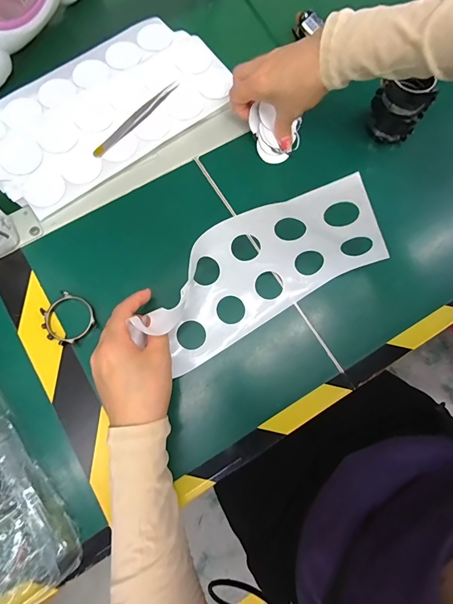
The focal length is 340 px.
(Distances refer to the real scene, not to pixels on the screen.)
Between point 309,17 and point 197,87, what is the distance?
0.175 meters

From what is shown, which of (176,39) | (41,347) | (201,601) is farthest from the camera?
(176,39)

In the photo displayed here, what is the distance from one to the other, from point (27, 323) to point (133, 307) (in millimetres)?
116

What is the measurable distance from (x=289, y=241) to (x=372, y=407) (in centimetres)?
30.1

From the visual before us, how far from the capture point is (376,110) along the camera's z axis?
1.240ft

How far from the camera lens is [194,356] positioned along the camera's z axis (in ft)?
1.078

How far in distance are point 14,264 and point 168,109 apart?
0.798 feet

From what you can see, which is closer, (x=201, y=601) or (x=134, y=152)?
(x=201, y=601)

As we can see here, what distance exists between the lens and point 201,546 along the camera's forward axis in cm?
94.9

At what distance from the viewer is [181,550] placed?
0.863 ft

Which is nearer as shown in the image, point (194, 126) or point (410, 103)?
point (410, 103)

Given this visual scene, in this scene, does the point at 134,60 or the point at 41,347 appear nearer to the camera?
the point at 41,347

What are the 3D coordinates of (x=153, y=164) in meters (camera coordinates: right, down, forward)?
(-0.082, -0.154, 0.385)

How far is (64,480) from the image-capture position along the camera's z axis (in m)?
0.314

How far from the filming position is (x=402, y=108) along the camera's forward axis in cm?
35.2

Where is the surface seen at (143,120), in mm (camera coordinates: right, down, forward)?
(-94, -207, 391)

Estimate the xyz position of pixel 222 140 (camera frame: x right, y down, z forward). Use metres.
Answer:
(-0.005, -0.187, 0.397)

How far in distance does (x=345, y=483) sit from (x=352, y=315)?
36.6cm

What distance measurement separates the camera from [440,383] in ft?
3.529

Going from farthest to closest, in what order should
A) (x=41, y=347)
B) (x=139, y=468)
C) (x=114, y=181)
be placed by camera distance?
(x=114, y=181), (x=41, y=347), (x=139, y=468)

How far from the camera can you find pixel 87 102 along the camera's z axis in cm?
39.6

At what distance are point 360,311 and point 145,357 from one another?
51.6 centimetres

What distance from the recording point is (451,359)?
1123mm
